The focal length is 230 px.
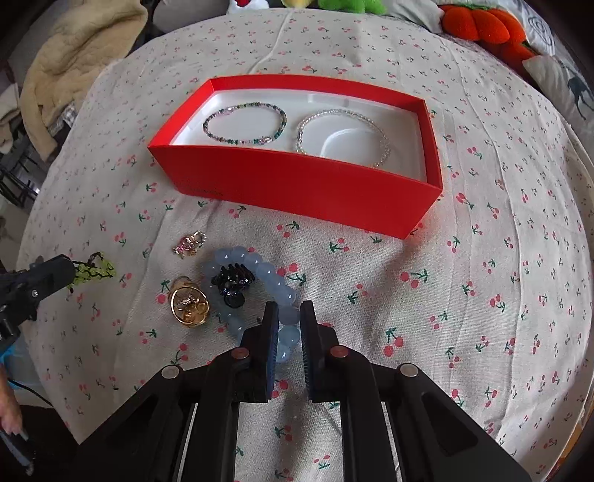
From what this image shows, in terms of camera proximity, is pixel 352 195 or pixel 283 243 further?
pixel 283 243

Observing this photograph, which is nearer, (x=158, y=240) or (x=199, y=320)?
(x=199, y=320)

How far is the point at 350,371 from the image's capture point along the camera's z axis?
0.067m

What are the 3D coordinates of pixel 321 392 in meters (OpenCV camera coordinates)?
(0.010, 0.047, 0.066)

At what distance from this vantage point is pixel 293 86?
0.145m

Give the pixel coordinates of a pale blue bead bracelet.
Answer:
[259, 263]

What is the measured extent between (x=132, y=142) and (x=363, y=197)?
25.6 cm

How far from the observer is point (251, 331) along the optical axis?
9.3 centimetres

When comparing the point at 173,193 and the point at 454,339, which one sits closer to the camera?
the point at 454,339

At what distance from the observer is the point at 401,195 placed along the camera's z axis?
103mm

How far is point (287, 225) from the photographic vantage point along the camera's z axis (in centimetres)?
14.9

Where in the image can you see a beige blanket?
(67,55)

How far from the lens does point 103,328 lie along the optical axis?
0.424 ft

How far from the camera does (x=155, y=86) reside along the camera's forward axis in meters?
0.246

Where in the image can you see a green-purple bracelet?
(244, 124)

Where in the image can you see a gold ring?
(187,305)

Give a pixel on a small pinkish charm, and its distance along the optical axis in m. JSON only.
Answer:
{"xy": [189, 243], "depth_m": 0.153}

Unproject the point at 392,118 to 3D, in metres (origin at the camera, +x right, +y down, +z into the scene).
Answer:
(0.073, -0.095, 0.132)

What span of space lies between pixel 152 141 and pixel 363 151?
0.461 feet

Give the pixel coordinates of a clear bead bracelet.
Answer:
(343,134)

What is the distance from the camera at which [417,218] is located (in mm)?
116

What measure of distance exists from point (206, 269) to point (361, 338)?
10.6cm

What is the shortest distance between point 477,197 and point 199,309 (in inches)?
9.07
